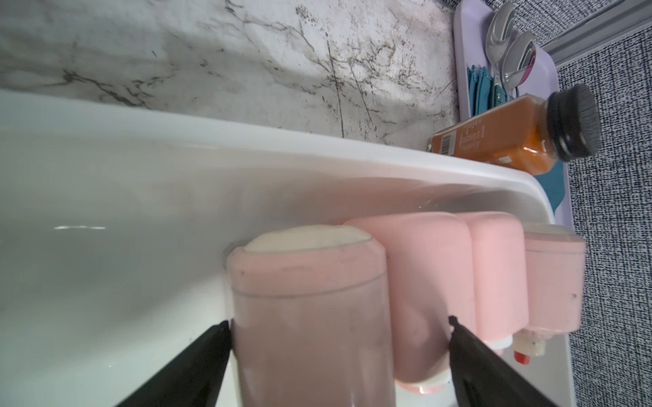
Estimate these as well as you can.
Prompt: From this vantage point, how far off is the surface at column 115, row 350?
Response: Roughly 9.9 cm.

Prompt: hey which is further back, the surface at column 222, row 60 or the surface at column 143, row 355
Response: Farther: the surface at column 222, row 60

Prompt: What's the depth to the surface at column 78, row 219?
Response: Depth: 9.3 cm.

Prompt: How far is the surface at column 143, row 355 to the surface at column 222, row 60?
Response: About 14.7 cm apart.

